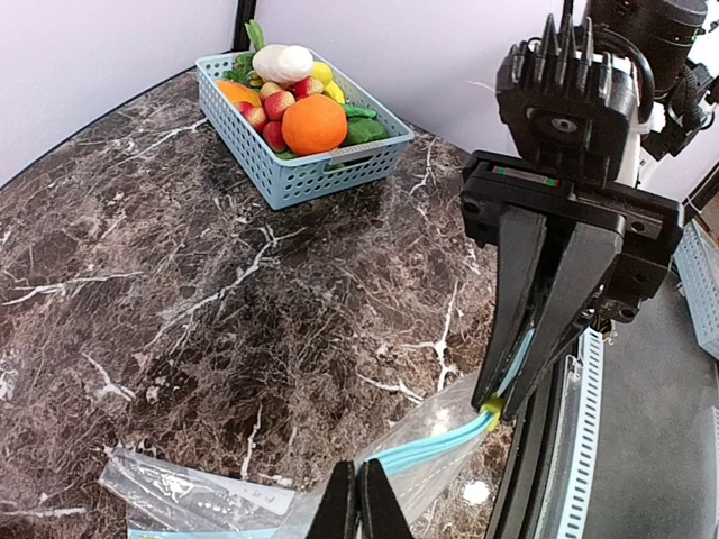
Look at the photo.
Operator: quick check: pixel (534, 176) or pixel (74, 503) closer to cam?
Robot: pixel (534, 176)
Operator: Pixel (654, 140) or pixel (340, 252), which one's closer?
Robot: pixel (654, 140)
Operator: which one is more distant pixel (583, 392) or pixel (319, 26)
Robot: pixel (319, 26)
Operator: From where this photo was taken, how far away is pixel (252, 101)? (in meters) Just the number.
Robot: 0.501
